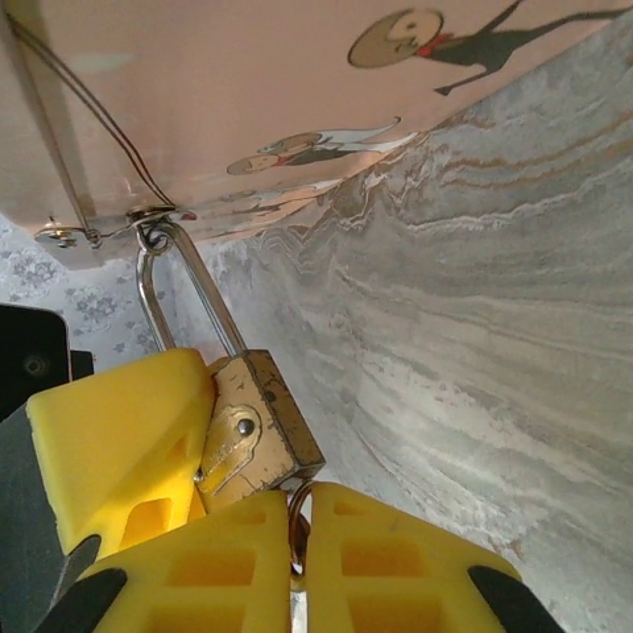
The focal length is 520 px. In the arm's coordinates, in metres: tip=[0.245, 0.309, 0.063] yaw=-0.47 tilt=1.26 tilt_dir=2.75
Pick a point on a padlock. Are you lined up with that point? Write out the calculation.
Padlock: at (261, 447)
Spot straight below the gripper: (503, 452)
Offset right in the image ≈ -0.008 m
Offset up in the image ≈ 0.009 m
Image right, in the arm's axes = (cos(yaw), sin(yaw)) = (cos(-0.47), sin(-0.47)) = (0.892, -0.453)
Image up, in the arm's axes = (-sin(yaw), cos(yaw)) = (0.453, 0.892)
Move = offset right * image right + offset up * image up = -0.008 * (0.892, -0.453) + 0.009 * (0.453, 0.892) = (-0.003, 0.012) m
Goal = tip + move = (0.245, 0.309) + (-0.003, 0.012) = (0.242, 0.321) m
Distance to move = sqrt((-0.003)^2 + 0.012^2) = 0.012 m
Lined up (within 0.02 m)? 0.012 < 0.02, so yes
